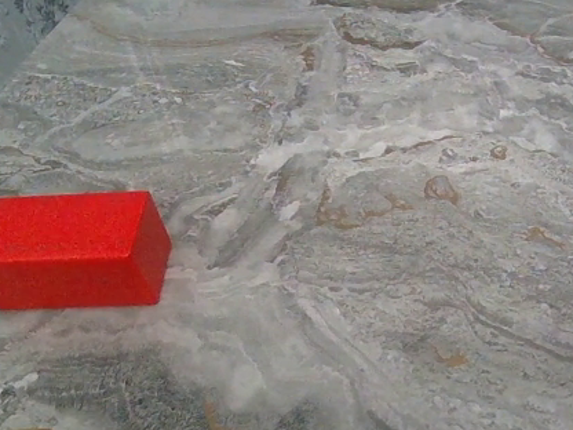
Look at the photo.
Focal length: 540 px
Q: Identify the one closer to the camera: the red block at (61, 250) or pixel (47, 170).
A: the red block at (61, 250)
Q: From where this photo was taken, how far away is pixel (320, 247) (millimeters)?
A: 202 mm
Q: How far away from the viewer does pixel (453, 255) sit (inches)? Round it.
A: 8 in
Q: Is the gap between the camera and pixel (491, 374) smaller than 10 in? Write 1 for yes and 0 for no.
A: 1
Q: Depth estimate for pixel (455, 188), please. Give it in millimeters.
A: 215 mm
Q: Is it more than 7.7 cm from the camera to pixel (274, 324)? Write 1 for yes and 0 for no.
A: 1
